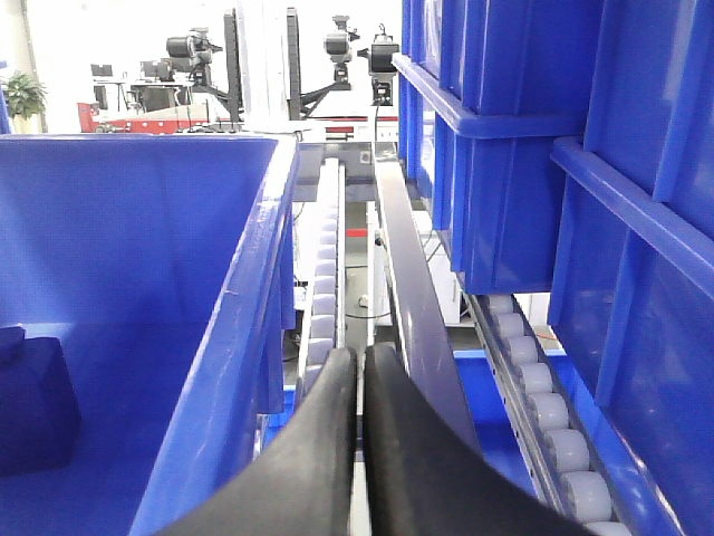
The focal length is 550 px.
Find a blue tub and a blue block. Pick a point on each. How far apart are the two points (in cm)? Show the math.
Blue tub: pixel (127, 231), depth ≈ 45.8 cm
Blue block: pixel (40, 419), depth ≈ 33.3 cm
Difference in the image plane ≈ 11.7 cm
Depth difference = 45.8 - 33.3 = 12.5 cm
Straight-line distance = sqrt(difference in the image plane^2 + depth difference^2) = sqrt(11.7^2 + 12.5^2) = 17.1 cm
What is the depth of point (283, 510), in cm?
6.2
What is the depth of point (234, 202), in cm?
45.0
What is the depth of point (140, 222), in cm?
45.5
